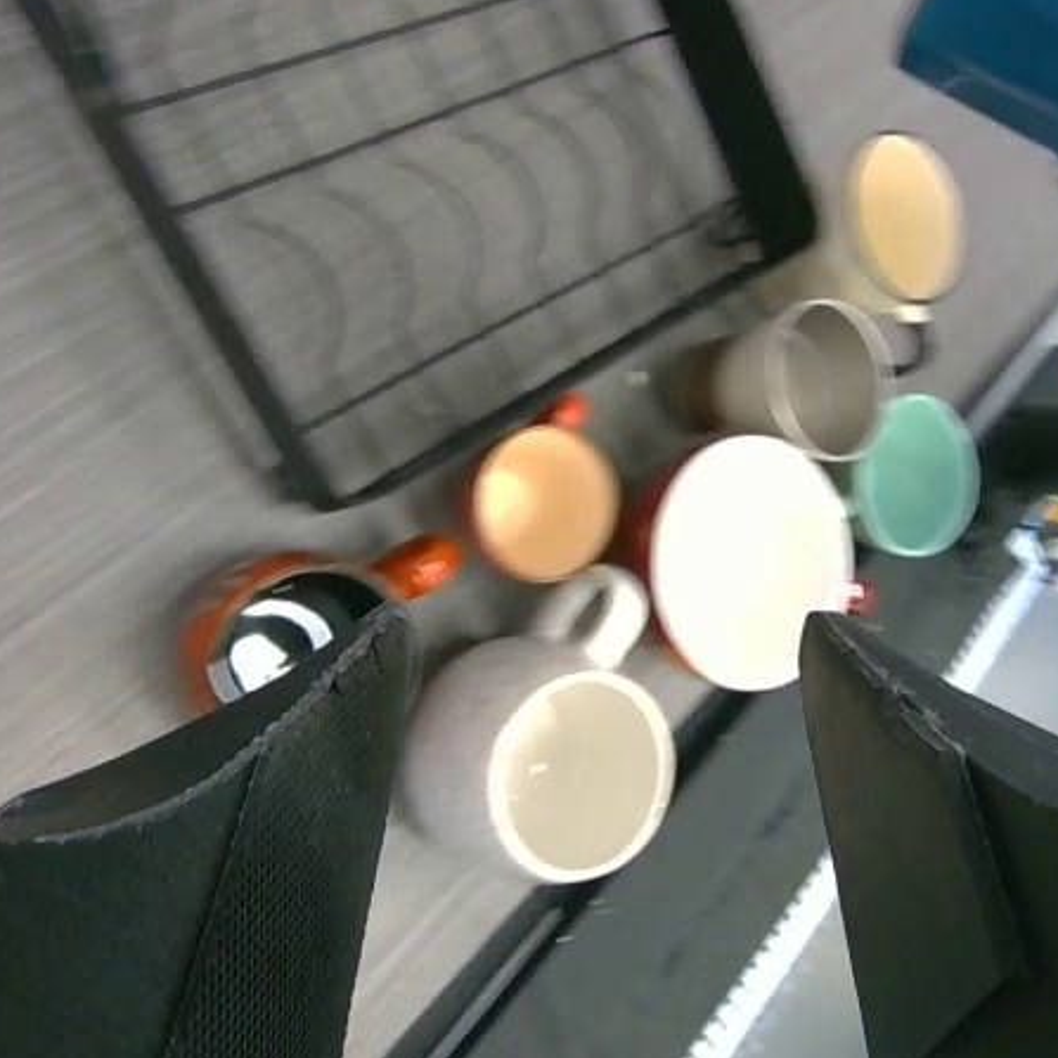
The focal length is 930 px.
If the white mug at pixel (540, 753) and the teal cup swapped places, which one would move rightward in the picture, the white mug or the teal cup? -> the white mug
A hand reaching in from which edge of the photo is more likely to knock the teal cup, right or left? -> right
